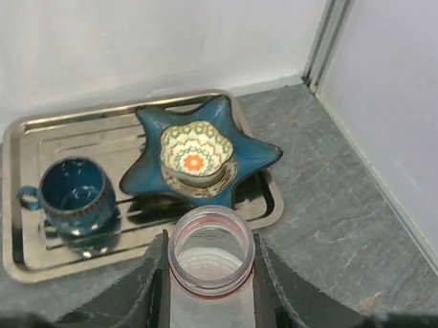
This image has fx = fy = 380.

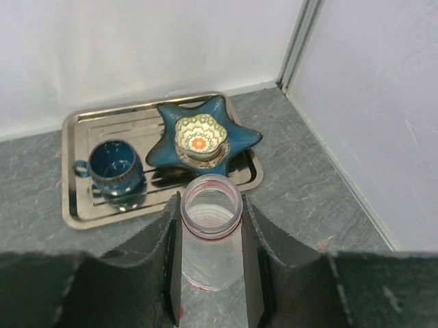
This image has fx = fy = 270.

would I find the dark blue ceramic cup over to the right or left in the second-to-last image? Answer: left
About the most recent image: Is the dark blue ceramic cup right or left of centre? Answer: left
